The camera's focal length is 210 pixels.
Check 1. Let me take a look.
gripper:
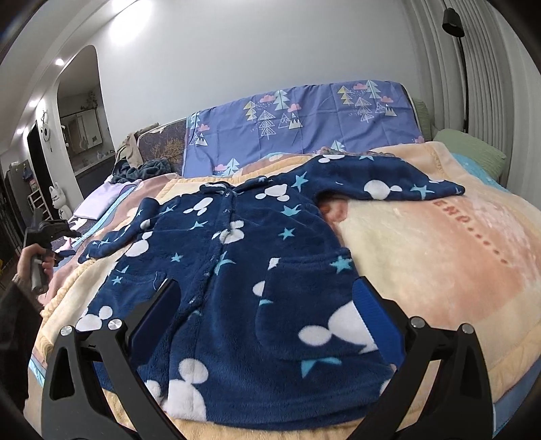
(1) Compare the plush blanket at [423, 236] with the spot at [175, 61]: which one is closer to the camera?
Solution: It's the plush blanket at [423, 236].
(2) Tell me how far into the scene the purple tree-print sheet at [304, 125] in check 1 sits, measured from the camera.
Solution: Roughly 107.4 centimeters from the viewpoint.
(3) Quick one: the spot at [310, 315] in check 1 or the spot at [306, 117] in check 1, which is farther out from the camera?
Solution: The spot at [306, 117] in check 1 is more distant.
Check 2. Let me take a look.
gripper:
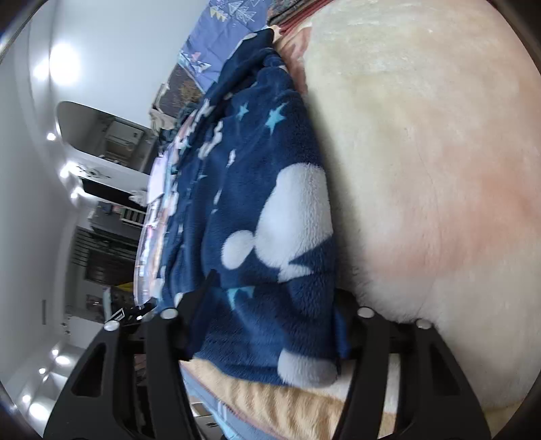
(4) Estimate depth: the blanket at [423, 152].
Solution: 7.3 centimeters from the camera.
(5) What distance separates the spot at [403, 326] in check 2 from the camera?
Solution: The camera is 6.7 centimeters from the spot at [403, 326] in check 2.
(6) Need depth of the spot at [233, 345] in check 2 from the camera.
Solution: It's about 10.2 centimeters away.
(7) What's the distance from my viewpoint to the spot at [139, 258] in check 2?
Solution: Looks like 87.2 centimeters.
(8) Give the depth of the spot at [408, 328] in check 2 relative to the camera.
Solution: 6.3 centimeters, roughly.
